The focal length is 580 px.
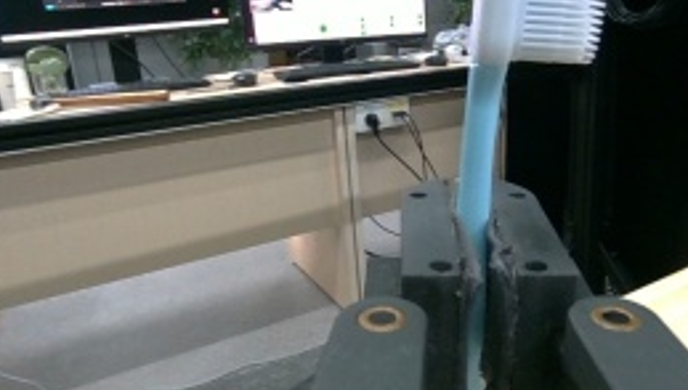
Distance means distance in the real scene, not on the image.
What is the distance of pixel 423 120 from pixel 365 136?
0.195 m

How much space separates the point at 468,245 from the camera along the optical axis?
89 millimetres

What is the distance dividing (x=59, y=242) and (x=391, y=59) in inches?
39.87

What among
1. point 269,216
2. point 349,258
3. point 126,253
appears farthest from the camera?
point 349,258

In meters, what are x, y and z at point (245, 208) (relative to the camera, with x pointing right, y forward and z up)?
(-0.255, 1.588, -0.035)

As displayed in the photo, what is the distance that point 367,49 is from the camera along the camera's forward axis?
1.985 meters

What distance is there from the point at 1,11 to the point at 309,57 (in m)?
0.856

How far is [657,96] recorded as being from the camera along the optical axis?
1.221 meters

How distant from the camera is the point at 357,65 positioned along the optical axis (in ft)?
5.654

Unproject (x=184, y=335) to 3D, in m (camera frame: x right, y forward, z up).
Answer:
(-0.486, 1.873, -0.437)

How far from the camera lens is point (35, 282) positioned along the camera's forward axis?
1.436 meters

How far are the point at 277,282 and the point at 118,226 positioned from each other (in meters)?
0.788

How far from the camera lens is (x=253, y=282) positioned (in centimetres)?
217.7

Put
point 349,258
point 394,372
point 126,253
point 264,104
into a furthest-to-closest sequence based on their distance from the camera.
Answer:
point 349,258 > point 126,253 > point 264,104 > point 394,372

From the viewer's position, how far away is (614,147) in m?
1.353

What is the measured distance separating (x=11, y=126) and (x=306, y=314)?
1201 millimetres

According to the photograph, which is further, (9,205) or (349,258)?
(349,258)

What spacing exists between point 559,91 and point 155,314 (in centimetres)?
148.8

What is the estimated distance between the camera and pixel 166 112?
958mm

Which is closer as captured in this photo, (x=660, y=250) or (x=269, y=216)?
(x=660, y=250)

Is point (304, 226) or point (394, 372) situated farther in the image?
point (304, 226)

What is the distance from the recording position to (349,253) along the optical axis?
1.760 m

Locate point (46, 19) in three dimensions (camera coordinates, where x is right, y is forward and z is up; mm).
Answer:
(-802, 1670, 480)
